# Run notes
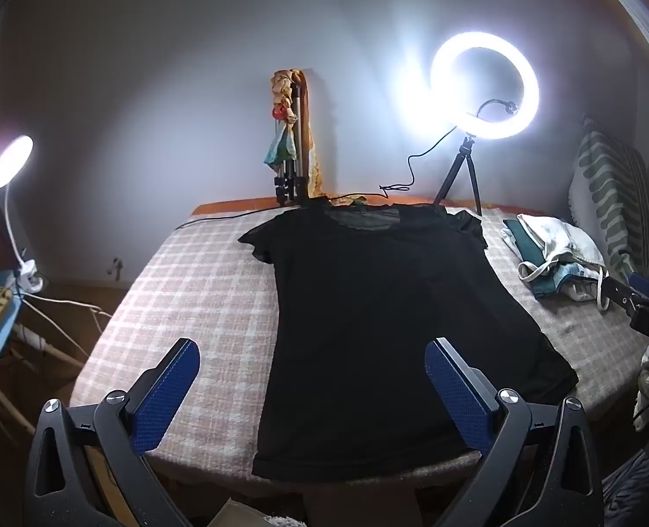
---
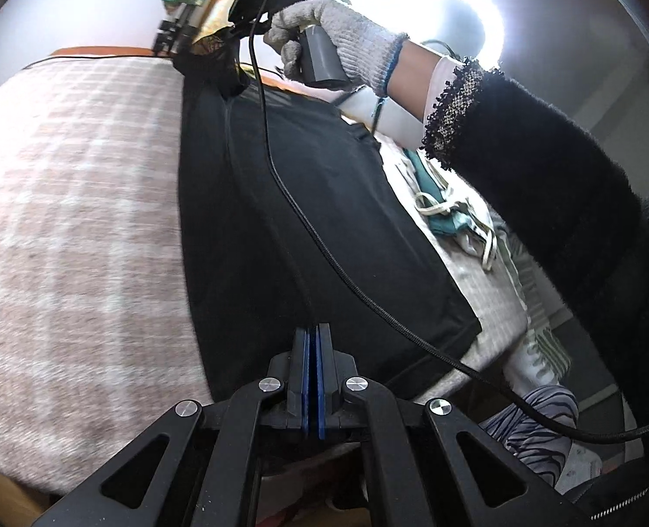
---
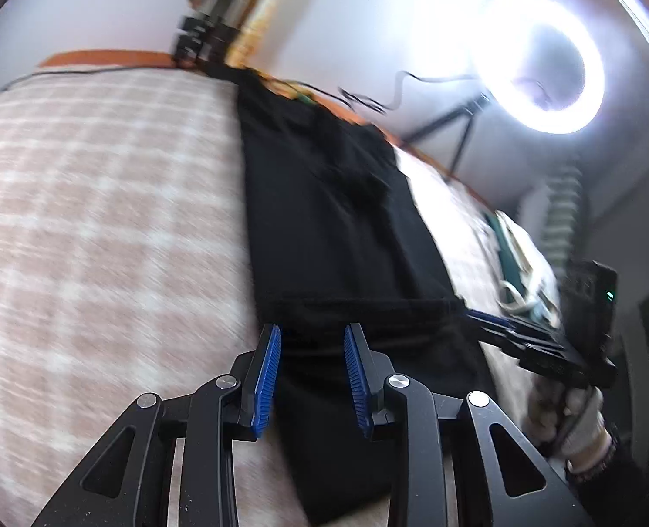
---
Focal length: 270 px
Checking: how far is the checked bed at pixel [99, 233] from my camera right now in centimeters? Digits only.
11.2
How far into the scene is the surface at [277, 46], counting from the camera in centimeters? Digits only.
30.3
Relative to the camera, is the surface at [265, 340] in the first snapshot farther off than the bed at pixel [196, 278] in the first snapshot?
No
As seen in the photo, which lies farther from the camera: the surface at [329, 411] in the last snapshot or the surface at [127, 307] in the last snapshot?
surface at [329, 411] in the last snapshot
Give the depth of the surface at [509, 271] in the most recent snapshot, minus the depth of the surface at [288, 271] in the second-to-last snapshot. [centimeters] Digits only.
15.9
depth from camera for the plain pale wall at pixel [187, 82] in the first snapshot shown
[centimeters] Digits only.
49.4
